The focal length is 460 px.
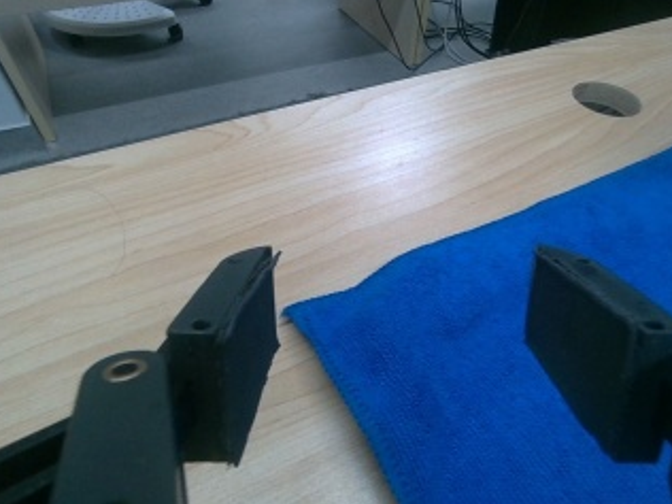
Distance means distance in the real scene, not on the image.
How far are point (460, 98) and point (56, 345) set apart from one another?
0.932ft

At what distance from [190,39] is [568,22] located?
4.179 feet

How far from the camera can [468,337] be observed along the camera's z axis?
0.19 metres

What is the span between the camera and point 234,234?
0.23m

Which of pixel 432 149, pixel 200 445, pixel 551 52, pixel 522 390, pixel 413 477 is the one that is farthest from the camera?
pixel 551 52

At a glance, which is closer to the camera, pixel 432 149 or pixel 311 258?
pixel 311 258

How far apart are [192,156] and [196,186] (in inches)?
1.12

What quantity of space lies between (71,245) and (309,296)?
11.9cm

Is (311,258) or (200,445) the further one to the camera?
(311,258)

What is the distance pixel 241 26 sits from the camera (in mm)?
1759

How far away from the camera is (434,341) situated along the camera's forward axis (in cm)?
18.7

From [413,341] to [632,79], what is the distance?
314 mm

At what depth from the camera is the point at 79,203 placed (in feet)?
0.81

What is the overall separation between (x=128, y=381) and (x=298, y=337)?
130 millimetres

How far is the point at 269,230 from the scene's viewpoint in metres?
0.23

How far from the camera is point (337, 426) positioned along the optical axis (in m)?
0.17

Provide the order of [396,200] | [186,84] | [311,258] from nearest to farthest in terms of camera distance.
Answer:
[311,258] < [396,200] < [186,84]

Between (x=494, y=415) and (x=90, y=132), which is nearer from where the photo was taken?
(x=494, y=415)

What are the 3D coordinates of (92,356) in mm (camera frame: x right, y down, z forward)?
(-97, 41, 186)

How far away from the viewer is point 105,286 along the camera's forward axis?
0.689ft

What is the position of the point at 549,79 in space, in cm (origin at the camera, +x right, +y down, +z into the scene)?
(16.4, -13.3, 34.8)

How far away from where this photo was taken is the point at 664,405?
69 mm

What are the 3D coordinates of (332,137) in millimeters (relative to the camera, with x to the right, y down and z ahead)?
(-2, -72, 290)
